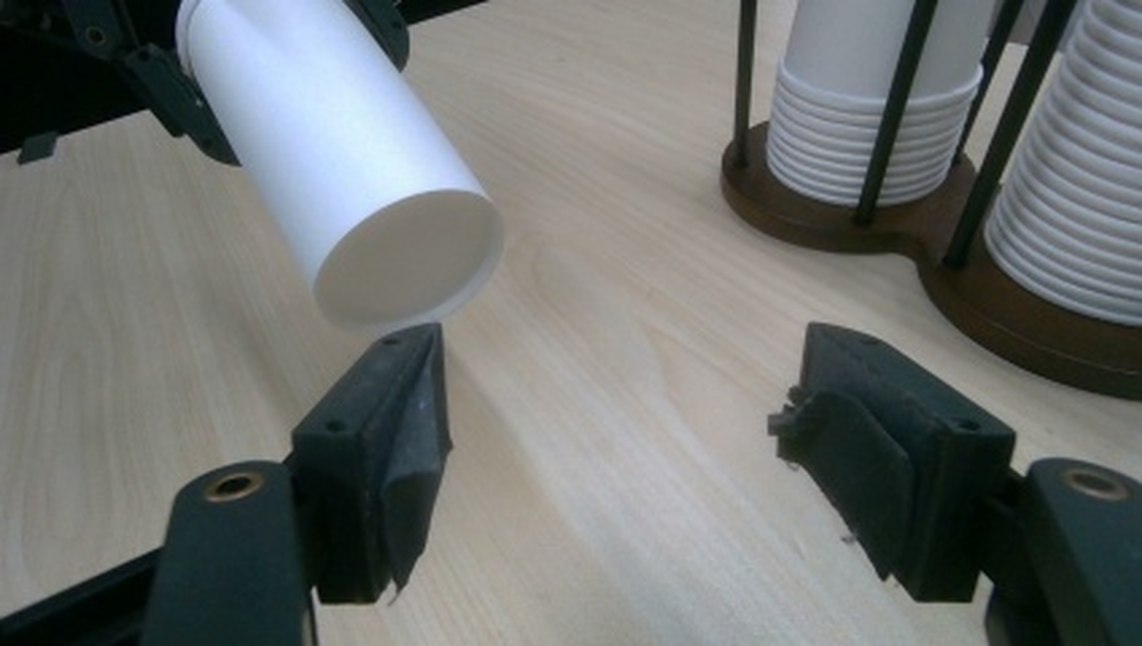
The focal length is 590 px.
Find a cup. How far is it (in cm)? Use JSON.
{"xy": [343, 154], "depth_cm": 13.9}
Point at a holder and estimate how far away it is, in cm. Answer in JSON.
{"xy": [863, 213], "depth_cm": 23.2}
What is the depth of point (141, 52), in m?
0.163
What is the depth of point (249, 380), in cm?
22.6
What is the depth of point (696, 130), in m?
0.330
